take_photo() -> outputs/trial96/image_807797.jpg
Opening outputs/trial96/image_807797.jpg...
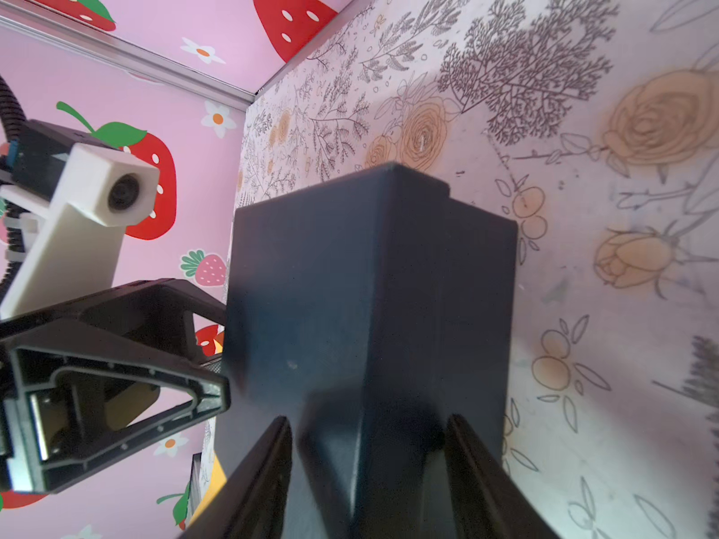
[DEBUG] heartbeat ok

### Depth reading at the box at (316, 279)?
0.100 m.

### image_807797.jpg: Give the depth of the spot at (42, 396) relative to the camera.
0.128 m.

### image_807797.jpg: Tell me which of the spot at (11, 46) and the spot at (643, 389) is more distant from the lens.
The spot at (11, 46).

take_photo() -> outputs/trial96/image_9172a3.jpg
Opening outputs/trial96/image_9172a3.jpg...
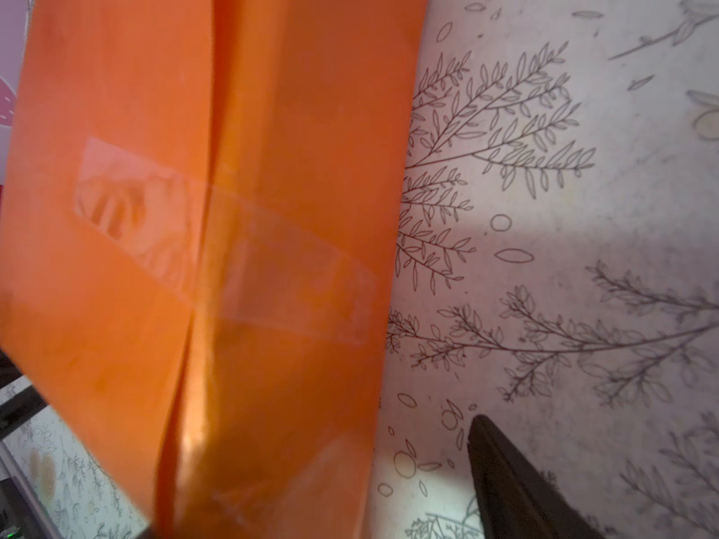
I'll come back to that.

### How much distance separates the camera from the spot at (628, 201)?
0.084 m.

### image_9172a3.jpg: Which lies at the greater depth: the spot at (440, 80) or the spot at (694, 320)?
The spot at (440, 80).

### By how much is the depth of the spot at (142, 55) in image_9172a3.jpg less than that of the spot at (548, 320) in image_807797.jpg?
0.046 m.

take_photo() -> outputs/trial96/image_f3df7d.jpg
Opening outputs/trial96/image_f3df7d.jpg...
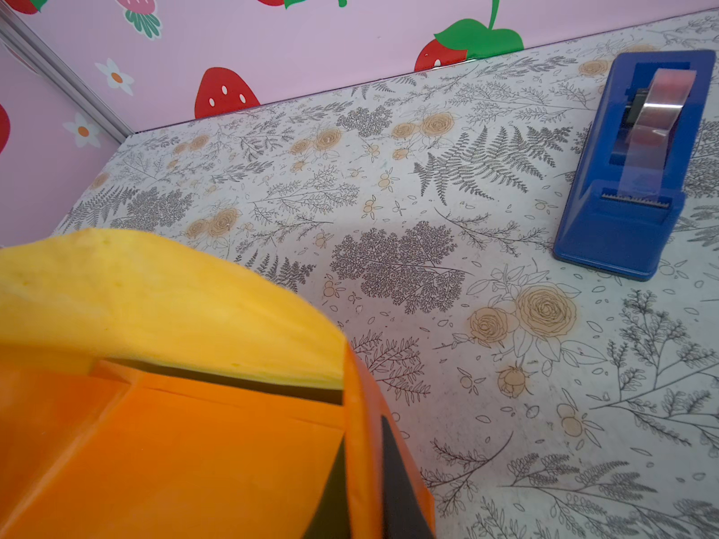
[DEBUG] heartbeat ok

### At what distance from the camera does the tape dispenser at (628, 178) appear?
0.177 m.

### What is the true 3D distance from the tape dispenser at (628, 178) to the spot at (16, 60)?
0.880 m.

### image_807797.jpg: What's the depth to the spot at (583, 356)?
0.101 m.

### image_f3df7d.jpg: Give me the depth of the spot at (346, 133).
0.406 m.

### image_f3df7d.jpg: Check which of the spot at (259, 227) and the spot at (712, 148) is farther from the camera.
The spot at (259, 227).

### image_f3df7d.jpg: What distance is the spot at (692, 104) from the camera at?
0.189 m.

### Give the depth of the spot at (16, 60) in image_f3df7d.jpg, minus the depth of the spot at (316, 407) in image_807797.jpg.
0.440 m.

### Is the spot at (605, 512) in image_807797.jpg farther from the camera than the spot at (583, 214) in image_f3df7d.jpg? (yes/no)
No.

